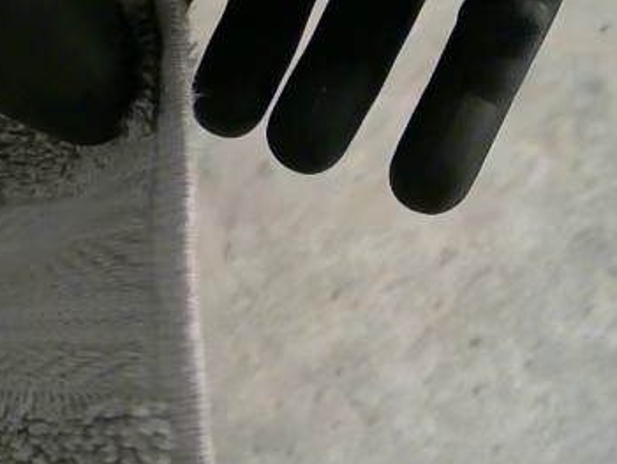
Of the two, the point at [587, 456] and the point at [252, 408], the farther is the point at [587, 456].
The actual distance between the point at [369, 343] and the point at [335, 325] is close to 1.7 in.
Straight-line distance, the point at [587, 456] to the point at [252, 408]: 17.0 in.
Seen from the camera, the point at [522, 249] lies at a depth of 30.8 in.
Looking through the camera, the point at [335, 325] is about 26.8 in away.
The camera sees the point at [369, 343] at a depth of 27.6 in.
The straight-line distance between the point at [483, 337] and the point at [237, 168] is 13.2 in.
